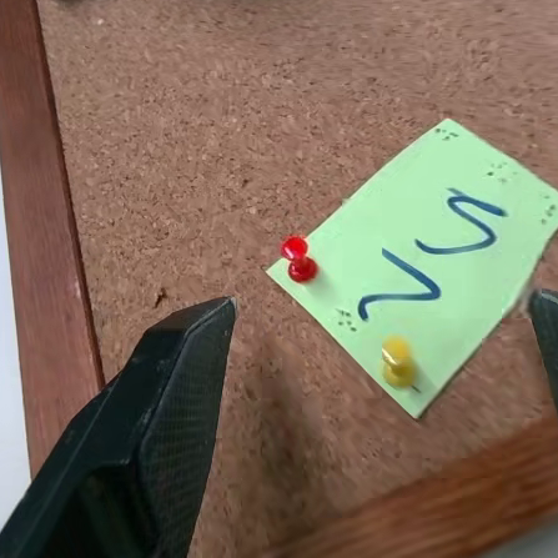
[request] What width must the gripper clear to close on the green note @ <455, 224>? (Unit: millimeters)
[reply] Just about 53 millimeters.
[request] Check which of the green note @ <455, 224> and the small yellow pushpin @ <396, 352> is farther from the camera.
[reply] The green note is farther.
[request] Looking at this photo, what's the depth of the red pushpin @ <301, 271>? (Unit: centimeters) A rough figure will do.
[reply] Approximately 13 centimeters.
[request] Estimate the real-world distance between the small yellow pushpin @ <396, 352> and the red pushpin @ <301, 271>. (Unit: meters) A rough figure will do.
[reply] Best guess: 0.03 meters.
